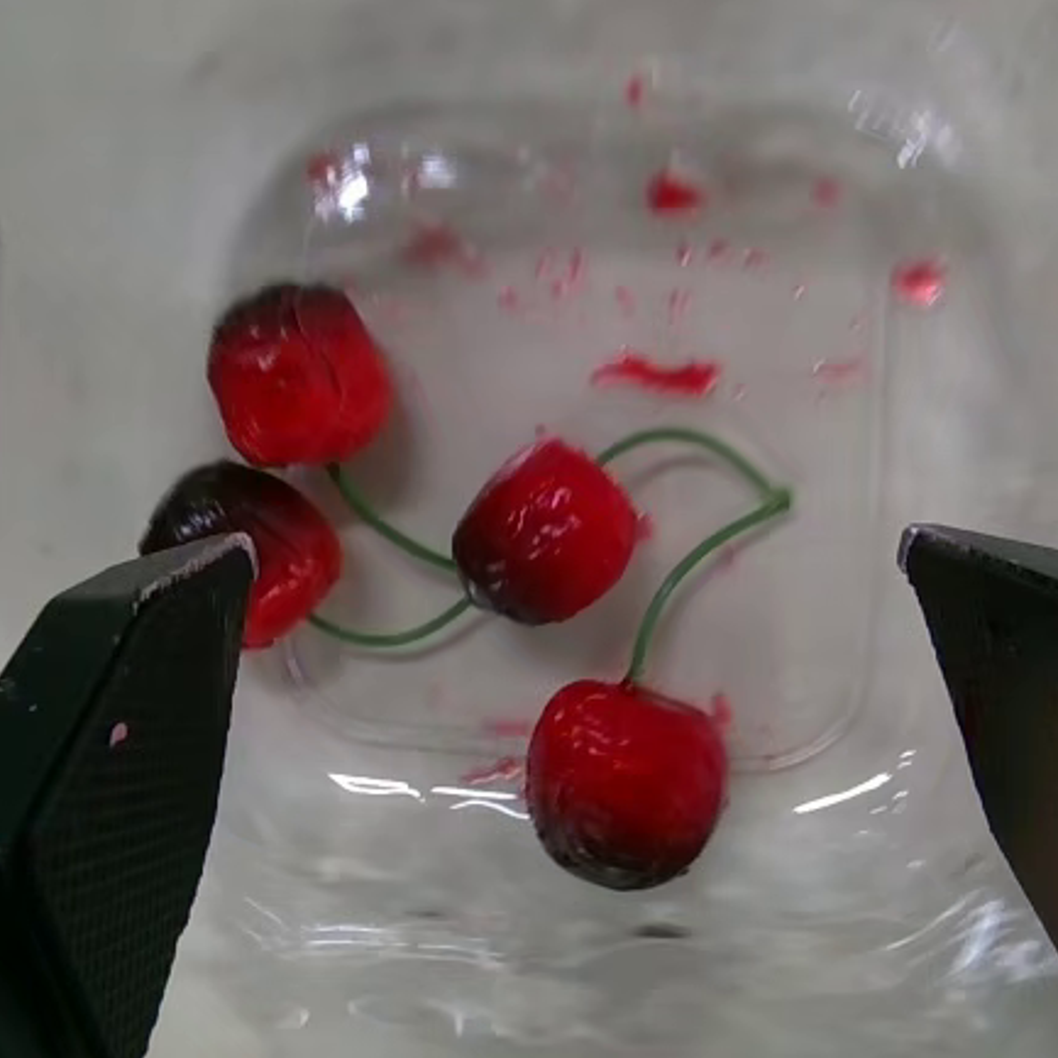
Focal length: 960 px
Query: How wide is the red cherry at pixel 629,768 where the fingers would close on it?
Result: approximately 2.9 cm
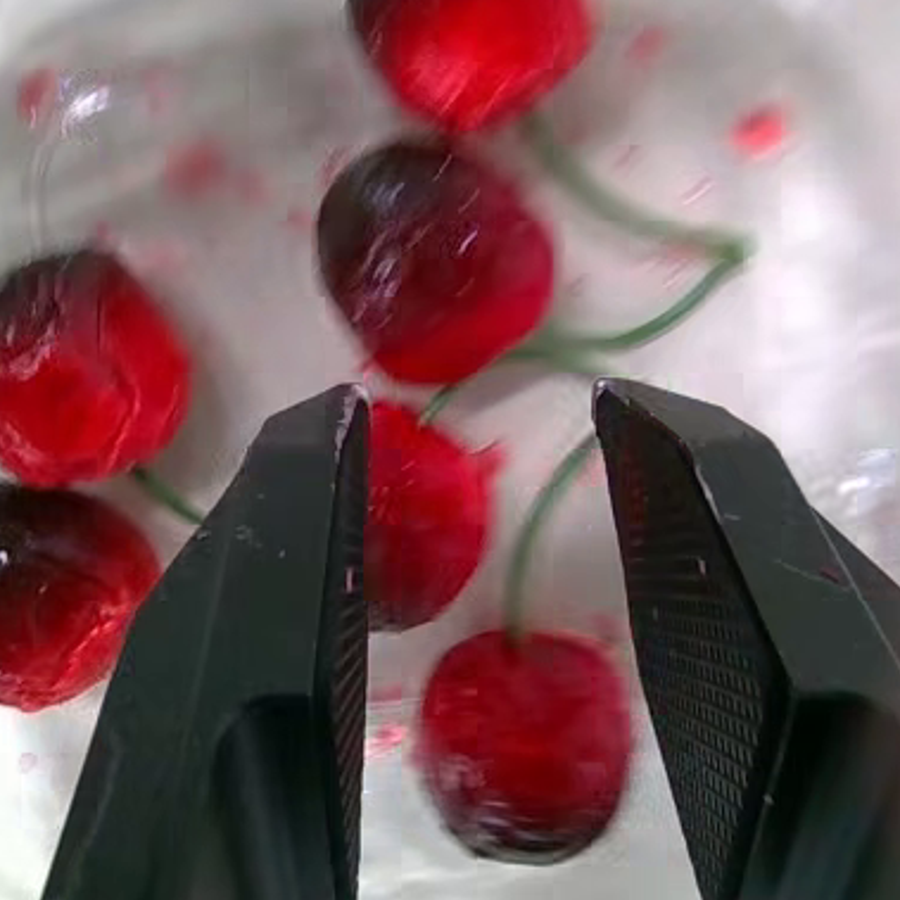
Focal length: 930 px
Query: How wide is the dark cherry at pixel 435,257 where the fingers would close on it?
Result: approximately 2.7 cm
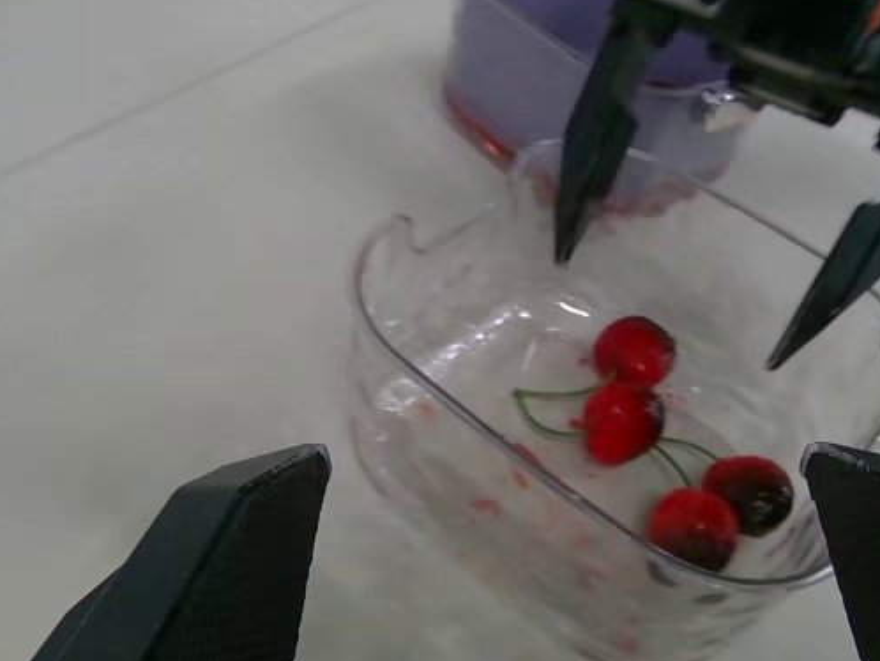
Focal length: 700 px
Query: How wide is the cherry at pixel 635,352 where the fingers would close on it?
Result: approximately 3.0 cm
